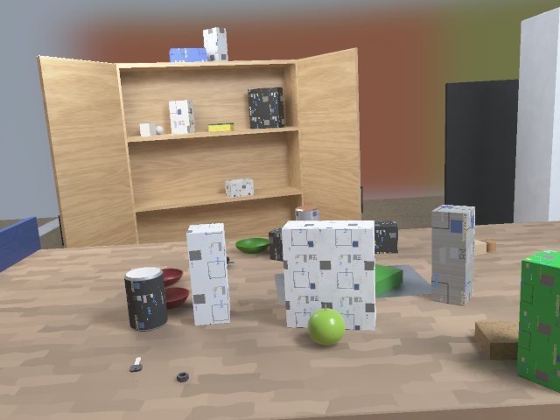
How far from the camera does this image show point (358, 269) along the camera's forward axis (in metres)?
0.893

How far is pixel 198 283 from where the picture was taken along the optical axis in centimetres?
96.0

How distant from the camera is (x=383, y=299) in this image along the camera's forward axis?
105.6cm

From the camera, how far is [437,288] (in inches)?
40.25

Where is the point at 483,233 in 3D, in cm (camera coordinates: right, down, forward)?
(63.4, 7.2, 153.9)

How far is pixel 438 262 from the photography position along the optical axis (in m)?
1.010

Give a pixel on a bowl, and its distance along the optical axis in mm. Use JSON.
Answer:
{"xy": [252, 243], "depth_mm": 1515}

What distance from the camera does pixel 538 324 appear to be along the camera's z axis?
69.8cm

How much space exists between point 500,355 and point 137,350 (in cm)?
61.5

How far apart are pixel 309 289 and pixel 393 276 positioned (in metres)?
0.280

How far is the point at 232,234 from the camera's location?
2611 mm

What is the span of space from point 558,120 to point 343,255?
1.610m

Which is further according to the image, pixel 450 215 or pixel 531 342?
pixel 450 215

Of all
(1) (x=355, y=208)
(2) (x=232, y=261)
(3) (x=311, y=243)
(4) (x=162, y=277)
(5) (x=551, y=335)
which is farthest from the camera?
(1) (x=355, y=208)

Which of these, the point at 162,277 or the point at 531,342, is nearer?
the point at 531,342

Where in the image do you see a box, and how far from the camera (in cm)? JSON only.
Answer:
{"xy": [208, 274], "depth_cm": 95.8}

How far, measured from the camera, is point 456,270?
3.255 ft

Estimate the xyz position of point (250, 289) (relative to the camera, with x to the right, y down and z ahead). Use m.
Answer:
(-0.069, 0.187, 1.163)

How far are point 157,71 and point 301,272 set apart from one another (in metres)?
1.750
